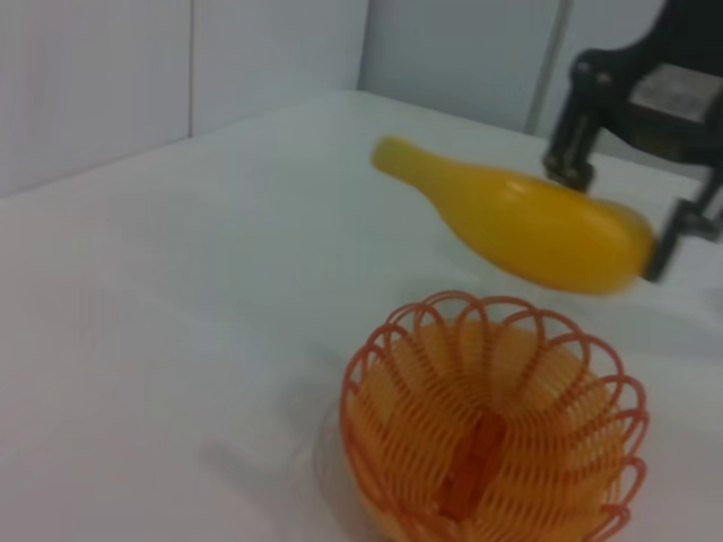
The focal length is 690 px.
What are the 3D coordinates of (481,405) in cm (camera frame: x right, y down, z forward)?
(6.4, 6.6, 34.7)

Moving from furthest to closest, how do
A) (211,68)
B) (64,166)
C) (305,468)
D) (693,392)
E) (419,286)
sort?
1. (211,68)
2. (64,166)
3. (419,286)
4. (693,392)
5. (305,468)

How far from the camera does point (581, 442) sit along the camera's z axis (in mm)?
322

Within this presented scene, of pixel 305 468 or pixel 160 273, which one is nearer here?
pixel 305 468

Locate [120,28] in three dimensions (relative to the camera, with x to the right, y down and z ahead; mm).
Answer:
(-184, -194, 547)

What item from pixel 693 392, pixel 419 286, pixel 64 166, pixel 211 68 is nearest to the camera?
pixel 693 392

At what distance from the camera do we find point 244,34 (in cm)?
69.3

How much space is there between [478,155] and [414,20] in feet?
0.838

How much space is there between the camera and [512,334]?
368mm

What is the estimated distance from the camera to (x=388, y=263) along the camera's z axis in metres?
0.501

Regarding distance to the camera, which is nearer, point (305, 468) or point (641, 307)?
point (305, 468)

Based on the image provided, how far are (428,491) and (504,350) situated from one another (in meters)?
0.100

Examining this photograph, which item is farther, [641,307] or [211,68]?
[211,68]

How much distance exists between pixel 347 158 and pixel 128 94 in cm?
21.7

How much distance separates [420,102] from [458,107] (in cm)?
5.3

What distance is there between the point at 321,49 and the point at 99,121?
1.182 ft

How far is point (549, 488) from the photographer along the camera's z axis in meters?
0.304

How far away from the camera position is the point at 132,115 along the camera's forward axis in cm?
59.4

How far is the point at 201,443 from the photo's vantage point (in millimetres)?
315

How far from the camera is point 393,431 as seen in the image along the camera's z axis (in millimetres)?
315

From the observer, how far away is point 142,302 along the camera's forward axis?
0.410 m

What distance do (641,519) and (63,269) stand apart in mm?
349

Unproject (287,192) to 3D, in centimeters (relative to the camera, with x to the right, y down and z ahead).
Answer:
(-5.7, -7.1, 59.3)
